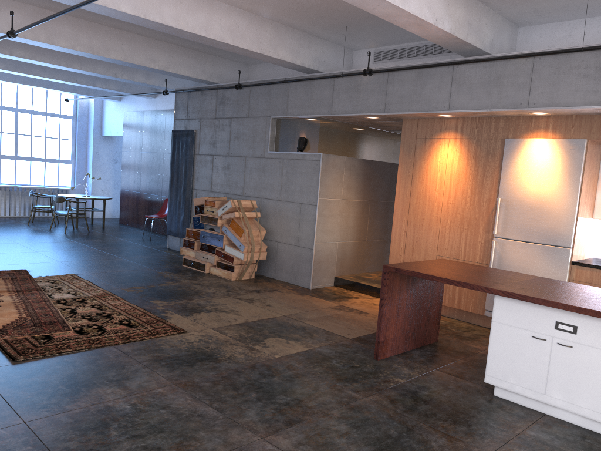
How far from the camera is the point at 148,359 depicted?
4.70 metres

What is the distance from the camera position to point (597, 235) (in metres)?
6.54

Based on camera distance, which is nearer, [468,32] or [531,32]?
[468,32]

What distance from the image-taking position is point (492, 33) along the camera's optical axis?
6.45 meters

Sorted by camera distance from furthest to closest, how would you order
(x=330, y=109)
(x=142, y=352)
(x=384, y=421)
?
(x=330, y=109) > (x=142, y=352) > (x=384, y=421)

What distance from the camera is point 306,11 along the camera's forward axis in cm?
701

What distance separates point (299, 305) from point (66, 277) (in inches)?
136

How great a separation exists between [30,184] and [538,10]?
14062 mm

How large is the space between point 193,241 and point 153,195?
491 centimetres

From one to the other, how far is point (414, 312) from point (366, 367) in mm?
938

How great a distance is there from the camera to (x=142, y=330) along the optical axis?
5.46m

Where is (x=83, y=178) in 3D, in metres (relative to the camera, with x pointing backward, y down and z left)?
(-15.88, -1.79, 7.32)

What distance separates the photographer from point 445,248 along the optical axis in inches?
281

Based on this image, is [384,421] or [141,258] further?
[141,258]

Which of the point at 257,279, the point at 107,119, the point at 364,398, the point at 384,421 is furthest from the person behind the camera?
the point at 107,119

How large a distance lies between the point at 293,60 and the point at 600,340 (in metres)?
5.91

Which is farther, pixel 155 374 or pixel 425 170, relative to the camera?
pixel 425 170

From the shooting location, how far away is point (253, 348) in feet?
17.2

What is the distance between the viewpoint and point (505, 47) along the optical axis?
6751 millimetres

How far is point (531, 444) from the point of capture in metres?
3.70

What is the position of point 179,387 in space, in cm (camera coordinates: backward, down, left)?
(-417, 120, 114)

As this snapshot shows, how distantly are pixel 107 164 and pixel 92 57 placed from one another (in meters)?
7.74

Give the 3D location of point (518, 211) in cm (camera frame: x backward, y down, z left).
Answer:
(-637, -32, -240)
